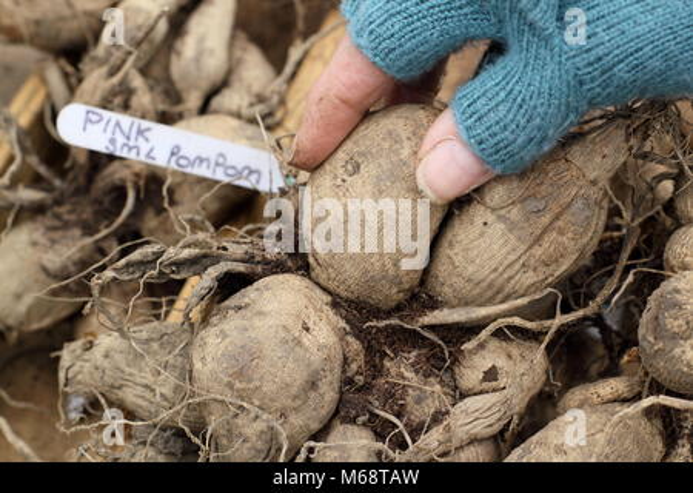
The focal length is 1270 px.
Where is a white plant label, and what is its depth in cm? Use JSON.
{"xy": [170, 148], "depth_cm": 53.2}
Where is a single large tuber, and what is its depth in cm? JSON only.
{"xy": [268, 368], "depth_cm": 43.3}
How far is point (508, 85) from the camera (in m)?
0.41
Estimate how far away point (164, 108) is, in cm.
57.7
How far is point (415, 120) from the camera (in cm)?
45.3
